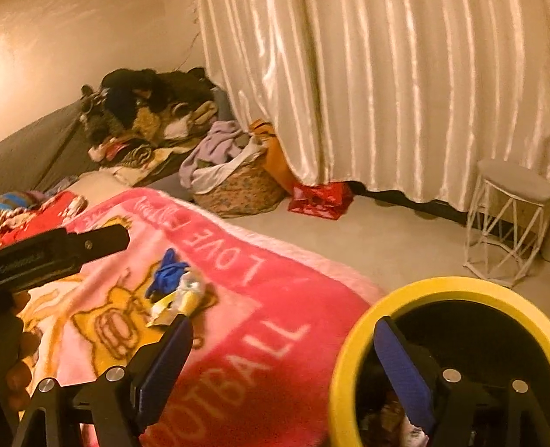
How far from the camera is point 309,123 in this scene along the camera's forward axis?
4.436ft

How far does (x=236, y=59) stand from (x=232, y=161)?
2.587 feet

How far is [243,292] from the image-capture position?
13.43 inches

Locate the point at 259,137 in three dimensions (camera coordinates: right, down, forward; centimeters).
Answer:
(-9.1, -50.4, 151.9)

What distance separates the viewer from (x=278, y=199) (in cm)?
165.8

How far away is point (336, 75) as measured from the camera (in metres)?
1.21

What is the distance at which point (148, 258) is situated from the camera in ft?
1.35

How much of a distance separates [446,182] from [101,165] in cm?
215.9

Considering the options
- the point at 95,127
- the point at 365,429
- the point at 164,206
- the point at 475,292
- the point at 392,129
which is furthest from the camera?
the point at 95,127

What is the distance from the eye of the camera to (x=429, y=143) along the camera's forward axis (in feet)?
3.52

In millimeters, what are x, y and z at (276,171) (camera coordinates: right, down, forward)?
(6, -292, 1497)

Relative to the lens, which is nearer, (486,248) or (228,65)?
(486,248)

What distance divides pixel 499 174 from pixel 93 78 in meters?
2.77

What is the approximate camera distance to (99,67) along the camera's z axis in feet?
5.43

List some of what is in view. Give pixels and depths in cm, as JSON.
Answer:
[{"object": "blanket", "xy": [241, 312], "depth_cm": 30.8}, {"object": "bin", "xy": [493, 334], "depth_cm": 21.5}]

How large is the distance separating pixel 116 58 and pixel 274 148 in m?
1.81

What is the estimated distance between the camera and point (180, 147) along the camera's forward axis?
1.67 meters

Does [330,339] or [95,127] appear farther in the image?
[95,127]
